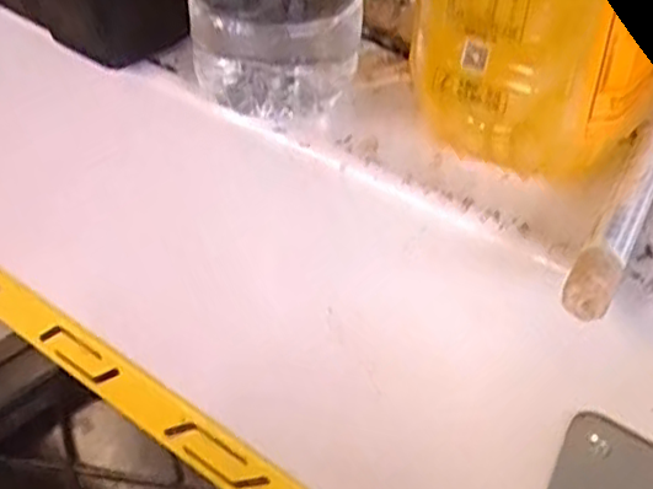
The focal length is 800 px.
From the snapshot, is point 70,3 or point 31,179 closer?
point 70,3

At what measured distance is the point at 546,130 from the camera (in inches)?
10.03

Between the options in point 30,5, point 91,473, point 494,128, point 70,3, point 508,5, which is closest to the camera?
point 508,5

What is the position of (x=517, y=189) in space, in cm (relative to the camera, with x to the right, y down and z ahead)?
(6.4, -1.8, 26.7)

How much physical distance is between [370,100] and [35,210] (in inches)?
24.14

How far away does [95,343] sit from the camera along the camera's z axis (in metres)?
0.48

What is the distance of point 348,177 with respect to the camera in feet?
0.92

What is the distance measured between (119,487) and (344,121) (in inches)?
21.01

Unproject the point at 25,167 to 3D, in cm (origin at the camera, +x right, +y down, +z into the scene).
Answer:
(-28.3, -7.2, 75.8)

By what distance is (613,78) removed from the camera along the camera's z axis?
0.24 meters

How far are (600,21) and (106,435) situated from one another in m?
0.65

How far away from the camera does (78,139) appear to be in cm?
65.9

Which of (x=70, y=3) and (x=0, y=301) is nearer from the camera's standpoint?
(x=70, y=3)

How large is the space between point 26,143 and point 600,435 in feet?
1.95

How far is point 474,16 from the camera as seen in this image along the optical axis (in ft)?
0.80

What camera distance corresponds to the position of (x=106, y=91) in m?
0.57

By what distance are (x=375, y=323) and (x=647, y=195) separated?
0.11 m

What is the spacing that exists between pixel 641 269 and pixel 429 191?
7.1cm

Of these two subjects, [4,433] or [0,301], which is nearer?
[0,301]

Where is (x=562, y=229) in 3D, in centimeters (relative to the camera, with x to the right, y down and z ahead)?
(7.4, -0.5, 24.8)

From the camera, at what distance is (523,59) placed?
24.3cm

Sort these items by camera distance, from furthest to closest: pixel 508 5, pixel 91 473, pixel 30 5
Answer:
pixel 91 473 → pixel 30 5 → pixel 508 5

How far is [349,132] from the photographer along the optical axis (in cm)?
29.2
